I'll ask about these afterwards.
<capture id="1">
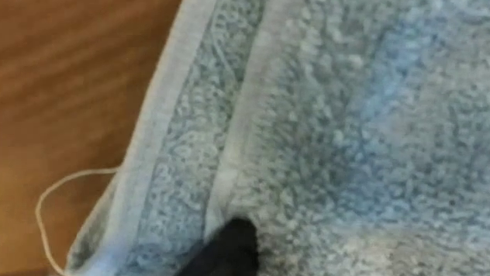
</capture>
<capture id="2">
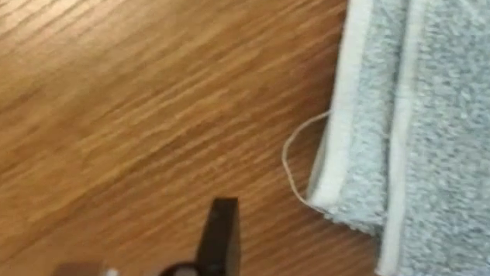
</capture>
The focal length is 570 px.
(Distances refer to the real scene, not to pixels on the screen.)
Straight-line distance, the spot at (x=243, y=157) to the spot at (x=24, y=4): 88 millimeters.
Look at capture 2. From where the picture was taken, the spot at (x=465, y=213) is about 184 millimeters away.
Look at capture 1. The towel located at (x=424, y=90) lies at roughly 131 millimeters from the camera.
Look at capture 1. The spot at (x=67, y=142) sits 149 millimeters from the camera.
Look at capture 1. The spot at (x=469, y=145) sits 134 millimeters from the camera.
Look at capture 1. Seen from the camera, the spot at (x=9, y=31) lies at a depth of 141 millimeters.
